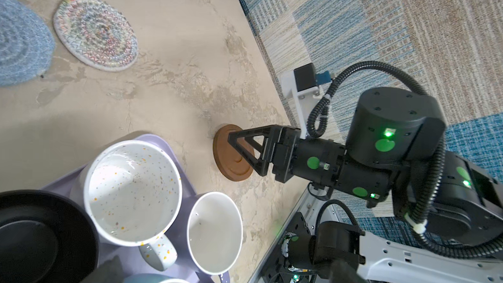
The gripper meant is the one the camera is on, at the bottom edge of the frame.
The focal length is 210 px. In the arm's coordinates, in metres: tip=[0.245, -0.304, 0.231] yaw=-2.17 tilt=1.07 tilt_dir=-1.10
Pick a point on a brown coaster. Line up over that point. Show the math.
Brown coaster: at (234, 166)
Where the gripper would land: (95, 260)
Offset right in the picture: about 0.208 m
Offset up in the picture: about 0.148 m
Picture right, in the arm's axes = (cos(yaw), sin(yaw)) = (cos(-2.17), sin(-2.17)) = (-0.564, -0.826)
Picture up, in the arm's axes = (-sin(yaw), cos(yaw)) = (0.826, -0.564)
Move = offset right * picture right + offset up * picture up = 0.208 * (-0.564, -0.826) + 0.148 * (0.826, -0.564) = (0.005, -0.255) m
New position = tip + move = (0.245, -0.304) + (0.005, -0.255) = (0.250, -0.559) m
Distance to move = sqrt(0.005^2 + (-0.255)^2) = 0.255 m
Already lined up (within 0.02 m)? 0.255 >= 0.02, so no
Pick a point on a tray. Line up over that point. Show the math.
Tray: at (133, 263)
Where the gripper would land: (95, 260)
Offset right in the picture: about 0.044 m
Offset up in the picture: about -0.005 m
Picture right, in the arm's axes = (cos(yaw), sin(yaw)) = (cos(-2.17), sin(-2.17)) = (-0.564, -0.826)
Picture up, in the arm's axes = (-sin(yaw), cos(yaw)) = (0.826, -0.564)
Move = offset right * picture right + offset up * picture up = 0.044 * (-0.564, -0.826) + (-0.005) * (0.826, -0.564) = (-0.029, -0.034) m
New position = tip + move = (0.245, -0.304) + (-0.029, -0.034) = (0.216, -0.338) m
Distance to move = sqrt((-0.029)^2 + (-0.034)^2) = 0.045 m
Already lined up (within 0.02 m)? 0.045 >= 0.02, so no
